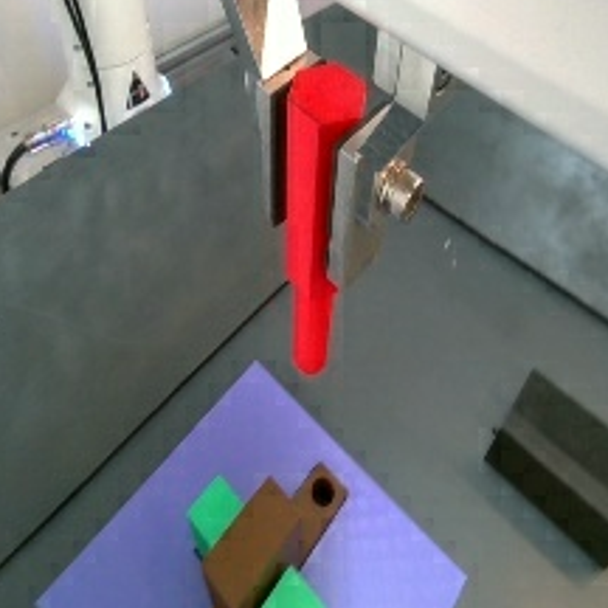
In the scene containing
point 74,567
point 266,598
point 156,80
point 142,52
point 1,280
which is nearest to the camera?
point 266,598

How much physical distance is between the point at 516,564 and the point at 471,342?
0.194 m

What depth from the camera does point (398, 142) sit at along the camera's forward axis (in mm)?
106

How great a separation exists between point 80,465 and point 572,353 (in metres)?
0.548

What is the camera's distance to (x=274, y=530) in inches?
10.58

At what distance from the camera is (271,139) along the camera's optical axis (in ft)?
0.436

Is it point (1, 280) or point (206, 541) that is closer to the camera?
point (206, 541)

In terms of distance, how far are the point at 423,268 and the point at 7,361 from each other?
0.477m

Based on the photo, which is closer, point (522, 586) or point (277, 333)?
point (522, 586)

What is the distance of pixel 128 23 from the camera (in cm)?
52.2

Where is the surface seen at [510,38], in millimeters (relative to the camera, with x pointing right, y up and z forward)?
(29, 28, 63)

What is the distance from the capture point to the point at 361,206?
0.382ft

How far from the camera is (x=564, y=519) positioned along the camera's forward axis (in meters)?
0.404

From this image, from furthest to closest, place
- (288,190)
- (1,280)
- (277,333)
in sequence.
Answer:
1. (277,333)
2. (1,280)
3. (288,190)

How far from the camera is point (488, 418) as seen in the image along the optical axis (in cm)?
47.4

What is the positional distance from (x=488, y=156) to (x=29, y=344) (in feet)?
1.917

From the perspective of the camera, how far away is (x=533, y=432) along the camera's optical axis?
0.460m

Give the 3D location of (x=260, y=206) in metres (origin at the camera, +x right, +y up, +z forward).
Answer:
(-0.053, 0.088, 0.537)

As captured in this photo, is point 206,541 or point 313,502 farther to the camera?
point 313,502

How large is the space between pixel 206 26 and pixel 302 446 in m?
0.883

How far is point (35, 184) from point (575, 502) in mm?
532

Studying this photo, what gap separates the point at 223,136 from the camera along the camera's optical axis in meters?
0.513

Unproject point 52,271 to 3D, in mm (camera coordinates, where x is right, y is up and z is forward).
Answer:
(-236, 23, 403)
